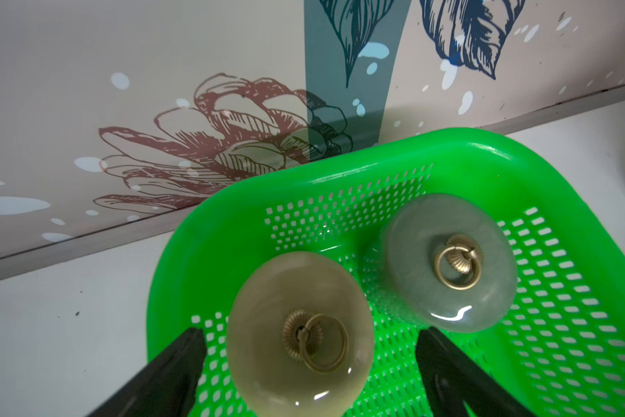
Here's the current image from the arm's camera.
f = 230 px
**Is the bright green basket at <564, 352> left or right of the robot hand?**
right

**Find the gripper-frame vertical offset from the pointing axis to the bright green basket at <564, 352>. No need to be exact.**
down: 7 centimeters

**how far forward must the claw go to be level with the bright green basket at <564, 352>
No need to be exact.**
4 centimeters

